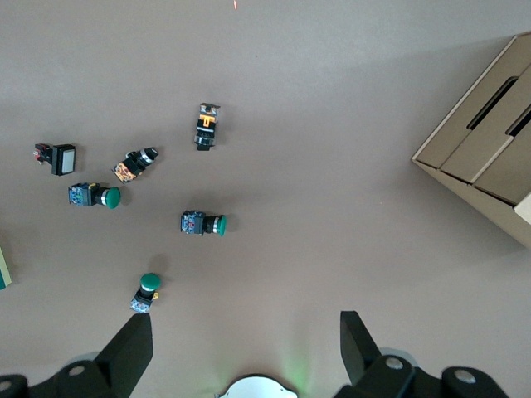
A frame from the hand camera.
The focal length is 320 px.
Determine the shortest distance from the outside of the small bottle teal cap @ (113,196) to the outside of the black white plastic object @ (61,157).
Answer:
about 7.1 centimeters
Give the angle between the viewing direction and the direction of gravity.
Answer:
about 19 degrees
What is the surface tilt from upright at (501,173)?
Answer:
about 1 degree
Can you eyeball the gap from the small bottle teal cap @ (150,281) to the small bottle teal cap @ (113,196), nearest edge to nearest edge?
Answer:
about 14.8 centimeters
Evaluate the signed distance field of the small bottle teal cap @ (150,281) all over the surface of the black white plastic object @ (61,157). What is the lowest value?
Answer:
about 22.9 centimeters
